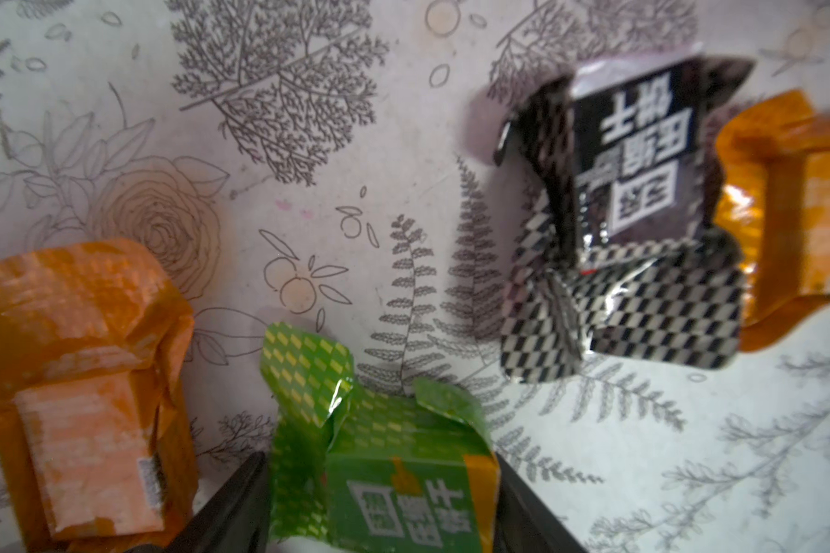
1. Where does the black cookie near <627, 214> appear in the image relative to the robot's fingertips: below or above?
above
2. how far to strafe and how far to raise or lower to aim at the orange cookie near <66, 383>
77 millimeters left / 34 millimeters up
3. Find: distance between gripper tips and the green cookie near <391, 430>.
24 millimeters
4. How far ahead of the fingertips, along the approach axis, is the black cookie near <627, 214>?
9 millimeters
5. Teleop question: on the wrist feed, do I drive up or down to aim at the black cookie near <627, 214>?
up
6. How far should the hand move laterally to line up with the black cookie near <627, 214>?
58 millimeters right
